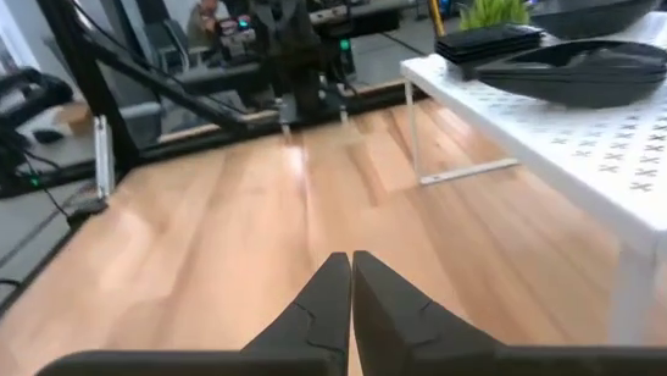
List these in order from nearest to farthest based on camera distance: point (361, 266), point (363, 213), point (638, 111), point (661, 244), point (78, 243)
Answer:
point (361, 266)
point (661, 244)
point (638, 111)
point (363, 213)
point (78, 243)

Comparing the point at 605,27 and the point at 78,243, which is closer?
the point at 605,27

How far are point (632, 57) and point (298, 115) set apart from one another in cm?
55.2

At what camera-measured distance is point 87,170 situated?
73.3 centimetres

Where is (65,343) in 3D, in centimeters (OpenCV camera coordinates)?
(-24.2, 14.0, 33.6)

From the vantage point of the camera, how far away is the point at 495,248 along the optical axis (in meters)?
0.344

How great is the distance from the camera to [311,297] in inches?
2.91

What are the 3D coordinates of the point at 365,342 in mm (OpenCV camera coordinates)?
(7, 33, 85)

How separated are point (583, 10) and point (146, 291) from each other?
17.83 inches

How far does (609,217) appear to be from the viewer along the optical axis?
0.146 m

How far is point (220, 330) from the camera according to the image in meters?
0.316

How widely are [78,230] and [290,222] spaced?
1.098ft

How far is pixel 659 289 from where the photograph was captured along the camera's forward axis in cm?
27.5

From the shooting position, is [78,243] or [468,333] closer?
[468,333]

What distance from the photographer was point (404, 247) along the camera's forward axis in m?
0.363

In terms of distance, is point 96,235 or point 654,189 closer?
point 654,189

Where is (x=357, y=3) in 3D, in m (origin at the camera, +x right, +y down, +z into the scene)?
(0.063, -0.488, 1.059)

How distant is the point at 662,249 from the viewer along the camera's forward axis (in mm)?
130

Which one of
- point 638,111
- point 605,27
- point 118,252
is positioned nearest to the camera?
point 638,111

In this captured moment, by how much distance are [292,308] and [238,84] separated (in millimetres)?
1163

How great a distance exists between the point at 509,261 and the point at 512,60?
0.172 metres

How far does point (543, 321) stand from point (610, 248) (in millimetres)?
98

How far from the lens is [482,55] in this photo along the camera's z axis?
294 mm
